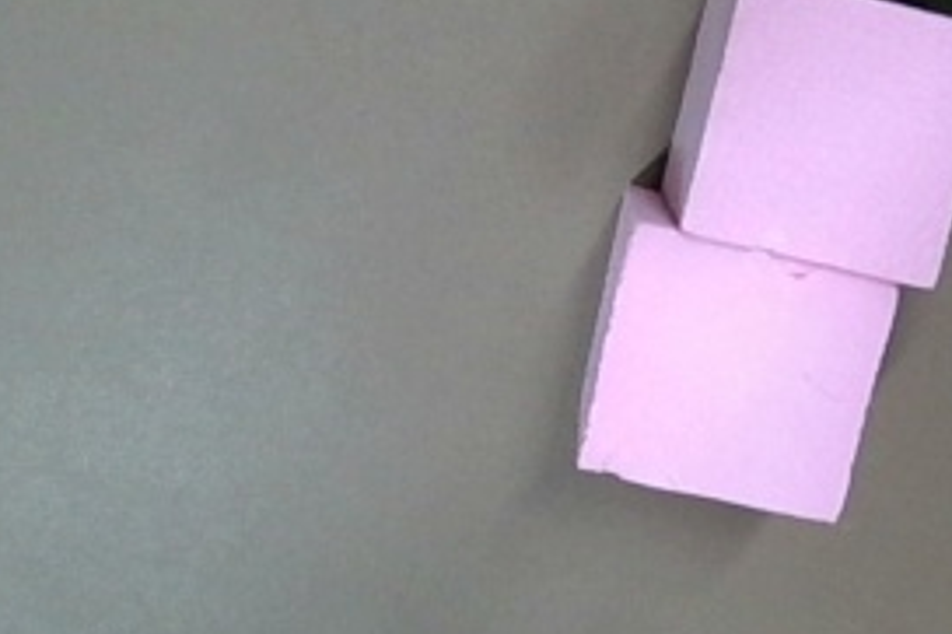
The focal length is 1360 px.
- If the lilac-pink block @ 733,369 were nudged away from the picture's centre line, which way would it travel, right or left?
= right
- If pixel rows were numbered from the bottom of the photo upward, which of the lilac-pink block @ 733,369 or the pink block @ 831,106 would sit on a lower-numbered row?
= the lilac-pink block
- In a Cartesian frame with y pointing up over the image, would subtracting the y of the pink block @ 831,106 from the y of the lilac-pink block @ 733,369 give a negative or positive number?
= negative
